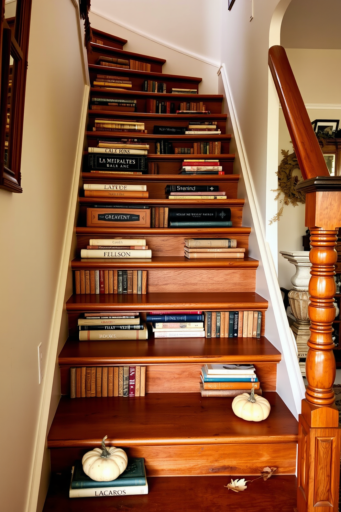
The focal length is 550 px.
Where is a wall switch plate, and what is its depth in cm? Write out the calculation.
Location: (40, 363)
Opposite edges: (40, 343), (40, 383)
Size in pixels = 383 - 343 = 40 px
Actual size ≈ 12.6 cm
Depth = focal length · actual size / size in pixels = 550 · 12.6 / 40 = 173.2 cm
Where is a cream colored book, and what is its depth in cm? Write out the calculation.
Location: (116, 253)
Opposite edges: (80, 253), (151, 253)
Size in pixels = 151 - 80 = 71 px
Actual size ≈ 31.2 cm
Depth = focal length · actual size / size in pixels = 550 · 31.2 / 71 = 241.7 cm
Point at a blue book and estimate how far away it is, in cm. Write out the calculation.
Location: (120, 481)
Opposite edges: (71, 481), (145, 473)
Size in pixels = √((145 - 71)² + (481 - 473)²) = 74 px
Actual size ≈ 23.2 cm
Depth = focal length · actual size / size in pixels = 550 · 23.2 / 74 = 172.4 cm
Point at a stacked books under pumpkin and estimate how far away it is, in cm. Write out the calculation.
Location: (112, 487)
Opposite edges: (70, 486), (146, 479)
Size in pixels = √((146 - 70)² + (486 - 479)²) = 76 px
Actual size ≈ 23.7 cm
Depth = focal length · actual size / size in pixels = 550 · 23.7 / 76 = 171.5 cm
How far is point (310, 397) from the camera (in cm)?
172.2
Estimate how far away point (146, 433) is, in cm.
180.2
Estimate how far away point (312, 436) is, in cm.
169.2
